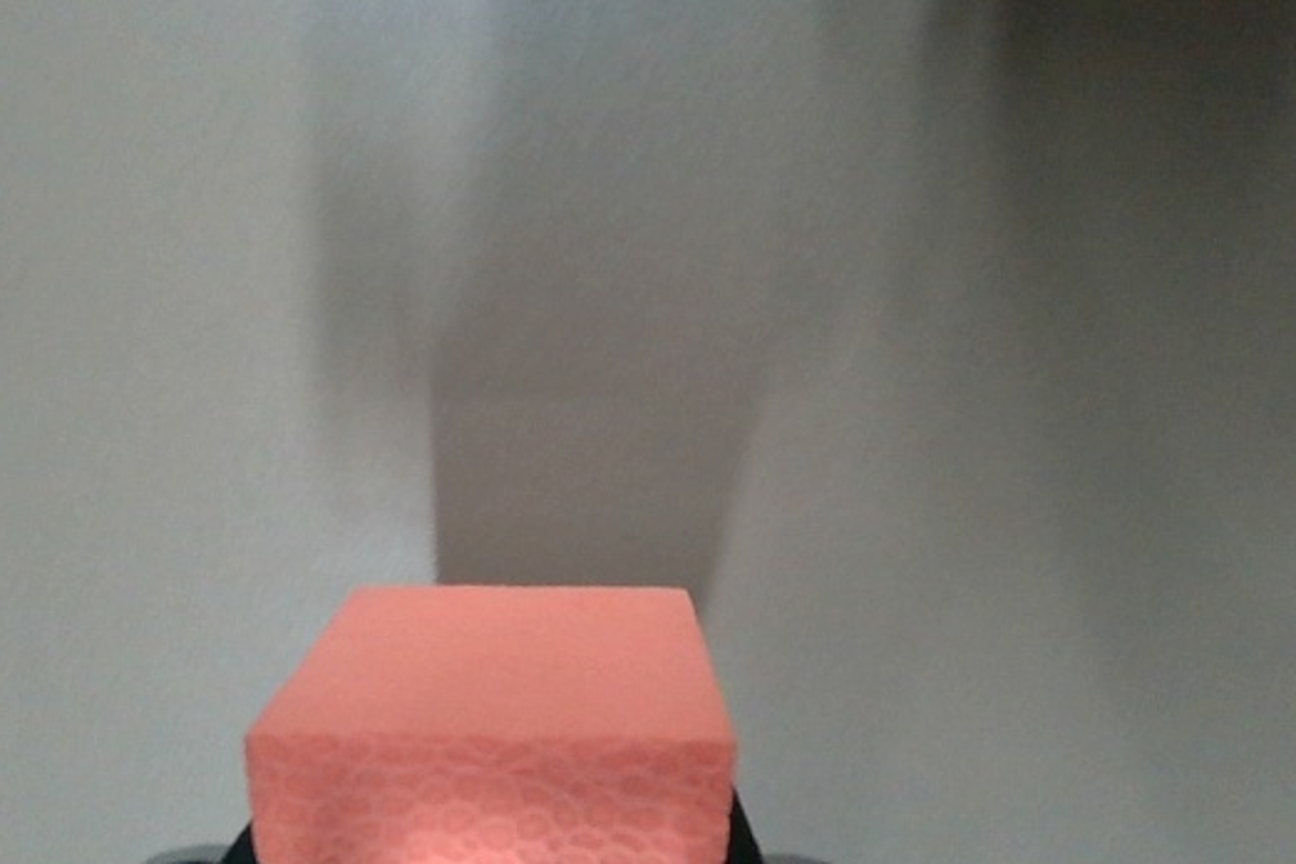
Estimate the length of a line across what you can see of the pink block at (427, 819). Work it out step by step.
Real size ≈ 5.4 cm
Edges: (254, 819), (726, 819)
Size in the image = 726 - 254 = 472 px
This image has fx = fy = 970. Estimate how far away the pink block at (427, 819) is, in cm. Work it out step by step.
Depth = focal length × real size / size in the image = 970 × 5.4 / 472 = 11.1 cm
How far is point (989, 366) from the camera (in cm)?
21.2
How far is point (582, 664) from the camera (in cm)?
12.6
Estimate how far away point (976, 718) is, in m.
0.23
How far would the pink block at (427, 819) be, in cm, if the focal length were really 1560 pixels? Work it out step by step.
Depth = focal length × real size / size in the image = 1560 × 5.4 / 472 = 17.8 cm
